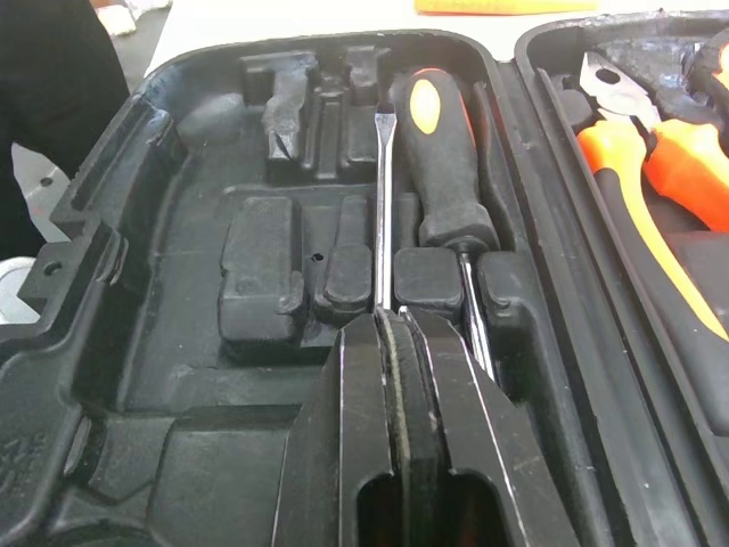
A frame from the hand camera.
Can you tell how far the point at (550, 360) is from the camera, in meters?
Somewhere near 0.105 meters.

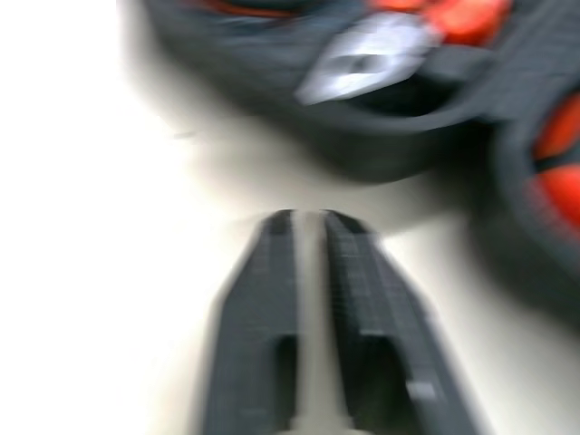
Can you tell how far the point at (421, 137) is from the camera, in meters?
Somewhere near 0.089 meters.

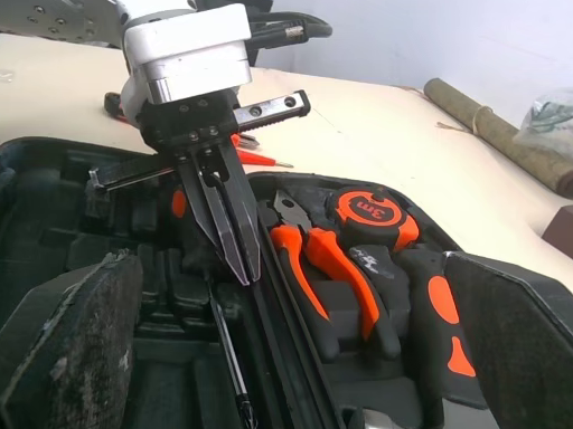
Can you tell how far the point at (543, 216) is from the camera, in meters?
Somewhere near 0.504 meters.

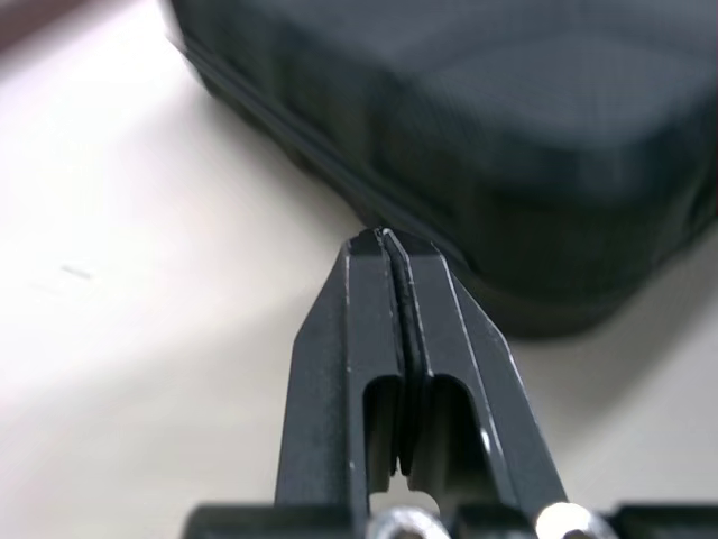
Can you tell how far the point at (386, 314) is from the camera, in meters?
Somewhere near 0.065 meters.

